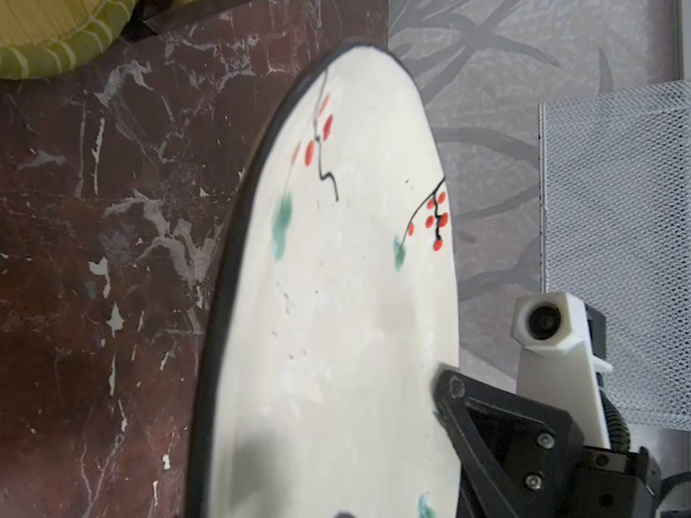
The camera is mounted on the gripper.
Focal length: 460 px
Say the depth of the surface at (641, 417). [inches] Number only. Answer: 24.2
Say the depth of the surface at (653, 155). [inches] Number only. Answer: 25.4
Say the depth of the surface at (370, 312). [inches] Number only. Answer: 6.5
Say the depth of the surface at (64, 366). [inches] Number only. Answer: 6.8
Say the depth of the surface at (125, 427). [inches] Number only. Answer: 8.0
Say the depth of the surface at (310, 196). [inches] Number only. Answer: 4.3
